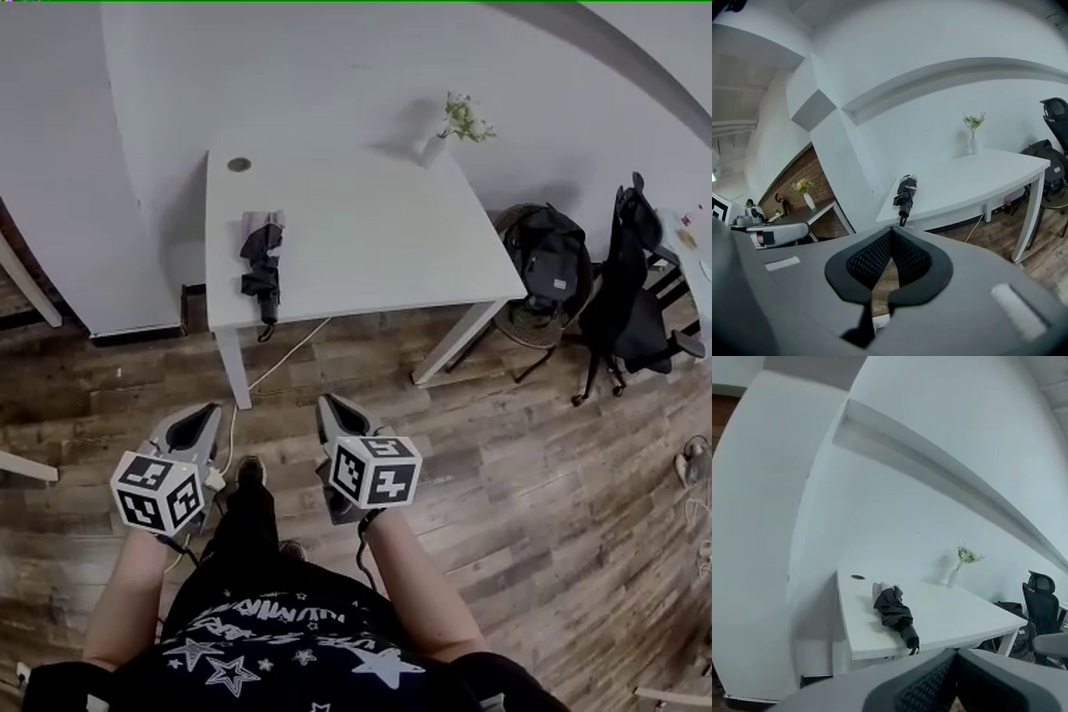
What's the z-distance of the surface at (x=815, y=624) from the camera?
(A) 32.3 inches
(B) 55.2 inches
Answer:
A
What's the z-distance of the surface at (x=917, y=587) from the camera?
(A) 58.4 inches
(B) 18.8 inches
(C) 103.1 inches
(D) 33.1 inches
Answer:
D
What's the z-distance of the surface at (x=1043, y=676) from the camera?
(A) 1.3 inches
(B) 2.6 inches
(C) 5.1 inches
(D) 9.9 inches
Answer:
A
